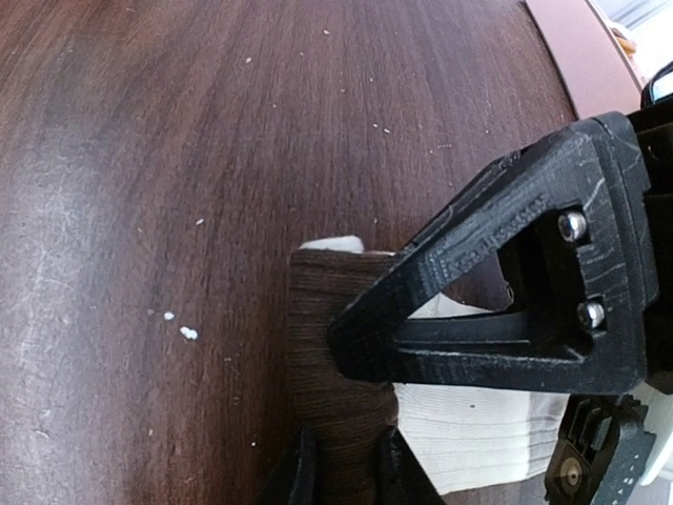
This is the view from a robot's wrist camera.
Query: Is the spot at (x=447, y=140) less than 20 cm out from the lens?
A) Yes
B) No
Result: A
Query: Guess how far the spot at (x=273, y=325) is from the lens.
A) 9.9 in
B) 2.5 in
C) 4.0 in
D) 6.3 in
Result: C
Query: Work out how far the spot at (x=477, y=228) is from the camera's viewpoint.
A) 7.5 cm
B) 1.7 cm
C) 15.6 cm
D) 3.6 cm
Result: A
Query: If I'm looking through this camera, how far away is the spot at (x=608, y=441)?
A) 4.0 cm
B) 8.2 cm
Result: B
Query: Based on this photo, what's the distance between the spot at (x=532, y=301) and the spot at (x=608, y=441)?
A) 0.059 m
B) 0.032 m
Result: A
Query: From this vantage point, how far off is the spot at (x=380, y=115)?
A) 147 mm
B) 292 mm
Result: A
